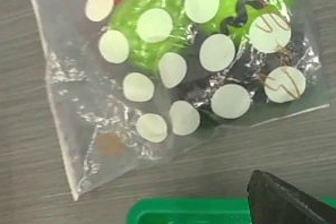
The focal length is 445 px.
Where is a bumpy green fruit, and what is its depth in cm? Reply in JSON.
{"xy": [146, 23], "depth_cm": 36.5}
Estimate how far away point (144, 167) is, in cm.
40.5
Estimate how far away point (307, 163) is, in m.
0.36
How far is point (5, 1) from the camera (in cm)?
52.5
